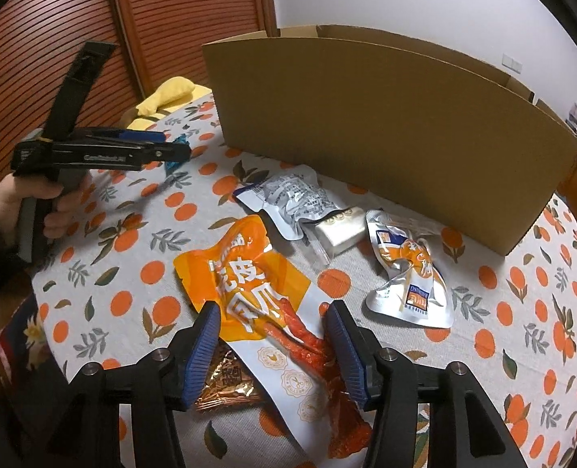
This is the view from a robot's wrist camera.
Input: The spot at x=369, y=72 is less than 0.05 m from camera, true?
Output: No
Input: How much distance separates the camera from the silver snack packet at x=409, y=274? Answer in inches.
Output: Around 5.4 in
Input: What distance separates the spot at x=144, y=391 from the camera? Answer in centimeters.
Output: Around 5.2 cm
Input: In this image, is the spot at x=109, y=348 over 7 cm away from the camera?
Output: Yes
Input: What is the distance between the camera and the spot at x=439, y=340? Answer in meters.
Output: Around 0.122 m
